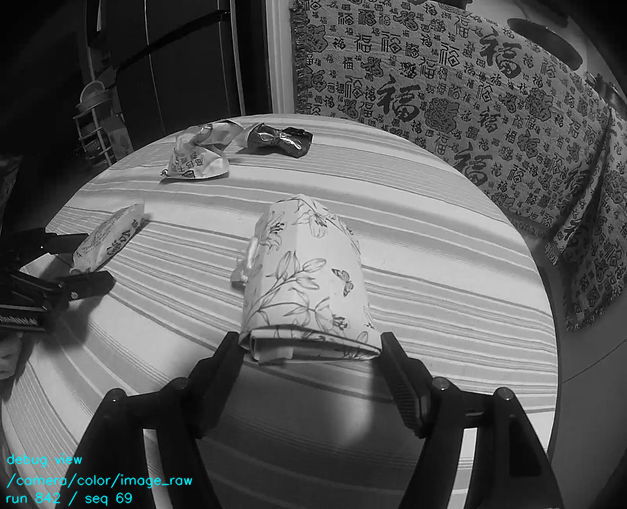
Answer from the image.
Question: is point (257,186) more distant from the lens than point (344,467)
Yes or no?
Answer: Yes

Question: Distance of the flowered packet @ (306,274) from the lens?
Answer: 9.9 cm

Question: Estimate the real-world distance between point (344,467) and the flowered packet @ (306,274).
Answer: 9.2 cm

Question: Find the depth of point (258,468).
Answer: 8.1 cm

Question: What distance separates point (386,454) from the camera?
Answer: 8.5 cm

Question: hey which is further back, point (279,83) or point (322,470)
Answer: Point (279,83)

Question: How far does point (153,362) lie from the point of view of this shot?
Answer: 11.1 cm

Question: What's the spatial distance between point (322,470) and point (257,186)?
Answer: 22.6 cm

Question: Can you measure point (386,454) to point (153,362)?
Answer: 13.4 cm

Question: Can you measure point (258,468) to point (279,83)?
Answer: 75.9 cm

